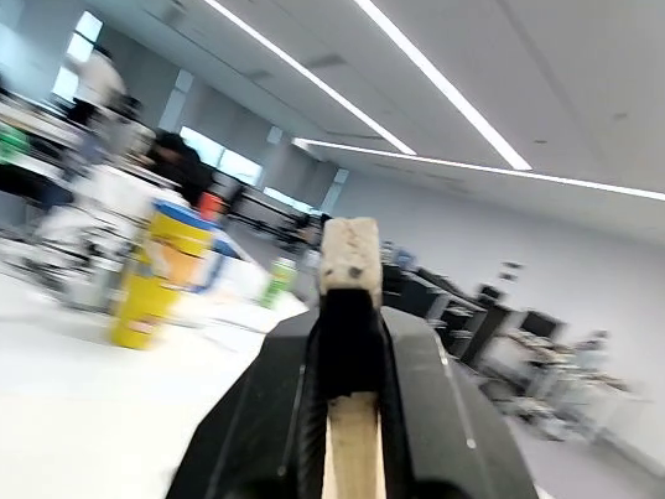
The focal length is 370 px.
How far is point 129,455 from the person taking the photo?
344mm

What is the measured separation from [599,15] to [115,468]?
289.4 cm

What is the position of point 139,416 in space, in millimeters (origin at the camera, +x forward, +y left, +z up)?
(401, 211, -183)

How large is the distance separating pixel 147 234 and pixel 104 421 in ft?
0.80

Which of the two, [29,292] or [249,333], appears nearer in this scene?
[29,292]

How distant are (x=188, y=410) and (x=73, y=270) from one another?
0.40 meters

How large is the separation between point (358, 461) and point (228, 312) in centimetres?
80.2

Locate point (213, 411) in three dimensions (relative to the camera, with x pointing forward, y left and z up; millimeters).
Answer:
(61, 20, -27)

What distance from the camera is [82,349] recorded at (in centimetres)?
47.8

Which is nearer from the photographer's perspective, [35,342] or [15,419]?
[15,419]

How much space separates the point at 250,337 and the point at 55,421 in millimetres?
410

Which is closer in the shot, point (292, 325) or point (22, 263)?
point (292, 325)

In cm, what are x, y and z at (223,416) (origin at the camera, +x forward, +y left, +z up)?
(5.9, 1.8, -2.7)

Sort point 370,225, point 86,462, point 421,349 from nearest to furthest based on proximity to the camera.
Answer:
point 421,349 → point 370,225 → point 86,462

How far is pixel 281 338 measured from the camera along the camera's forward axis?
0.08 m

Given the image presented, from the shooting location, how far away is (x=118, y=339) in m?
0.53

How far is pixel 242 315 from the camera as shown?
2.823 ft

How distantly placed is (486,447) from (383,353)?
0.03 m

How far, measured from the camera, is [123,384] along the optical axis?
0.44m

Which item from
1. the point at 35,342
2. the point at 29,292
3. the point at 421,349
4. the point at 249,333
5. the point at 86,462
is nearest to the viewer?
the point at 421,349

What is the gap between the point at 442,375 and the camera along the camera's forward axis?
6.3 centimetres

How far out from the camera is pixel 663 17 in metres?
1.97

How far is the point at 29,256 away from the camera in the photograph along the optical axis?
2.192 ft
